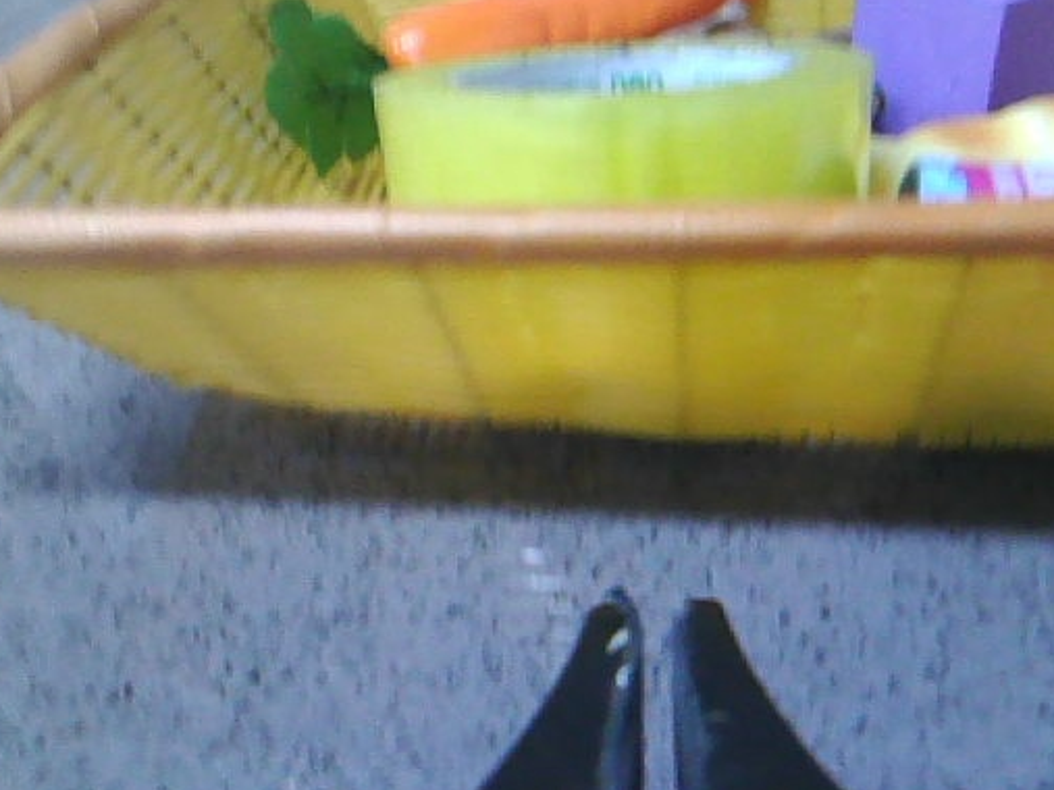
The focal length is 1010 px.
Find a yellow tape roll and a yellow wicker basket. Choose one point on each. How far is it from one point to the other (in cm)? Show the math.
Yellow tape roll: at (743, 119), depth ≈ 19.4 cm
Yellow wicker basket: at (146, 213), depth ≈ 17.1 cm
Offset across the image ≈ 10.4 cm
Depth offset = 19.4 - 17.1 = 2.3 cm
Total distance = √(offset across the image² + depth offset²) = √(10.4² + 2.3²) = 10.7 cm
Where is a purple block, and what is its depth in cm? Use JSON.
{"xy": [982, 15], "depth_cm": 27.8}
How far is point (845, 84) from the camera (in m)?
0.207
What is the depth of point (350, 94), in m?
0.327
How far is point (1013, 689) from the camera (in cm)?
17.2
